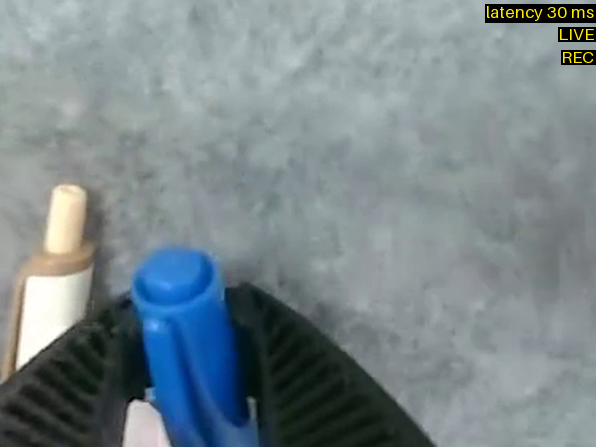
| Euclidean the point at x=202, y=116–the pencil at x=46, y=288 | 4.0cm |
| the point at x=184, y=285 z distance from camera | 11.2cm |
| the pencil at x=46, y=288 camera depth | 12.2cm |
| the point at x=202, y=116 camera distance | 11.7cm |
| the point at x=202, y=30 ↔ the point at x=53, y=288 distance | 5.1cm |
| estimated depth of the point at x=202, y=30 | 11.1cm |
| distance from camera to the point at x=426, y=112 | 11.7cm |
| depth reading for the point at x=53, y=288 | 12.2cm |
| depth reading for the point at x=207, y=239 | 12.6cm |
